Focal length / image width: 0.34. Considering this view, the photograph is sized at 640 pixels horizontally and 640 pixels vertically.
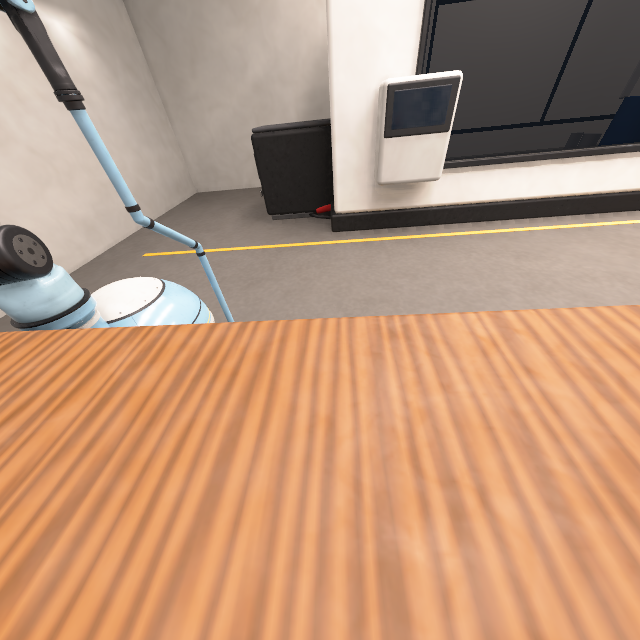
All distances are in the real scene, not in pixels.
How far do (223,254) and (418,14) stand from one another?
271.7 centimetres

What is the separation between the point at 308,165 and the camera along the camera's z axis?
10.181 ft

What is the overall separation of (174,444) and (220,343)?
0.453 ft

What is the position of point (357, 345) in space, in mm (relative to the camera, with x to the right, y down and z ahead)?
(50, 34, 319)

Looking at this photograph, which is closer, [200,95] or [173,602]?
[173,602]

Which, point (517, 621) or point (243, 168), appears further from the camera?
point (243, 168)

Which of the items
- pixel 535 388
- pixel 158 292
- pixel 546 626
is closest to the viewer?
pixel 546 626

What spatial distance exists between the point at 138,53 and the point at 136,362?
6440 mm

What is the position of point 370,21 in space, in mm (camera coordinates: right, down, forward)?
(406, -2403, 1924)

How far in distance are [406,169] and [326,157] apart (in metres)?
1.170

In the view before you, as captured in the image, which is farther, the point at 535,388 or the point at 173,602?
the point at 535,388

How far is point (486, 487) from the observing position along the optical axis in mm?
194

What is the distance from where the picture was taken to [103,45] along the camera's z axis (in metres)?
3.375

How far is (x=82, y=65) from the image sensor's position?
3074 mm

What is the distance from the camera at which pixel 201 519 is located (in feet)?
0.635

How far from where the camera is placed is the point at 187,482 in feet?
0.703

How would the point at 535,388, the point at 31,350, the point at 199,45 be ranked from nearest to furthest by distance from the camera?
1. the point at 535,388
2. the point at 31,350
3. the point at 199,45

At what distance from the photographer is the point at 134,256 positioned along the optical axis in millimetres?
3051

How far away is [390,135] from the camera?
2195mm

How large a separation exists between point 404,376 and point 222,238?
350.9 centimetres

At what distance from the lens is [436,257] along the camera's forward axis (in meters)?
2.393

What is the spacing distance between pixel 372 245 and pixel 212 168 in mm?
4555

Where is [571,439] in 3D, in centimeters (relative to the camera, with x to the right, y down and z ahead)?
(22.6, 10.7, 21.4)
